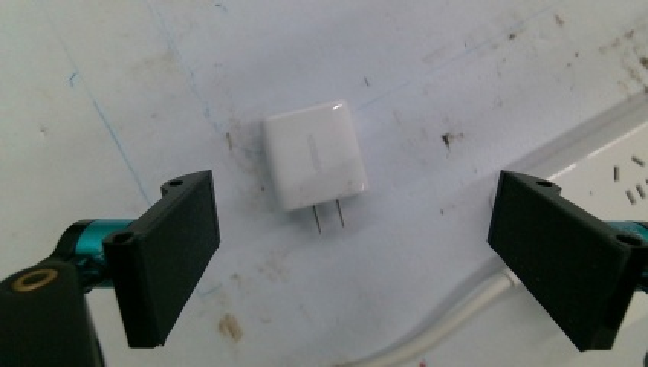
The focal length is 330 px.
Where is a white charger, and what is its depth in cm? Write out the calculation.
Position in the image: (306, 155)
Endpoints: (272, 179), (361, 157)
Span in the image = √((361 - 272)² + (179 - 157)²) = 92 px
Physical span ≈ 4.9 cm
Depth = focal length × physical span / span in the image = 330 × 4.9 / 92 = 17.6 cm
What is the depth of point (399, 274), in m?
0.189
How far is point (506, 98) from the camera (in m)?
0.196
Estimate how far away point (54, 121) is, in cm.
18.3
